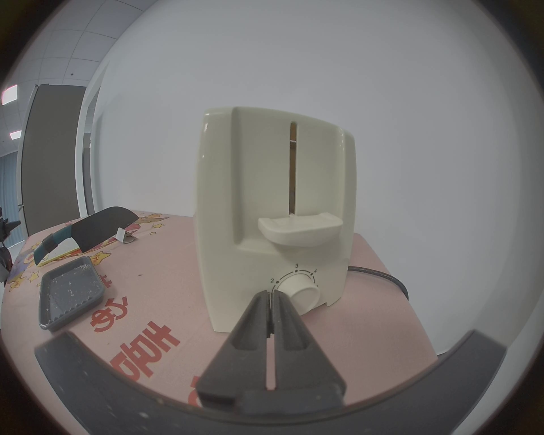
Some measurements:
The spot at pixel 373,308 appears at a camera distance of 11.6 centimeters.
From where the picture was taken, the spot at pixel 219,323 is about 9.3 centimeters away.
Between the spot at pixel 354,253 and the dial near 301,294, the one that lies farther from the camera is the spot at pixel 354,253.
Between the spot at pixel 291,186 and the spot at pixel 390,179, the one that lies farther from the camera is the spot at pixel 390,179.
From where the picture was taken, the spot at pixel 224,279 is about 8.4 centimeters away.
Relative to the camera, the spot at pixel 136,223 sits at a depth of 36.8 centimeters.
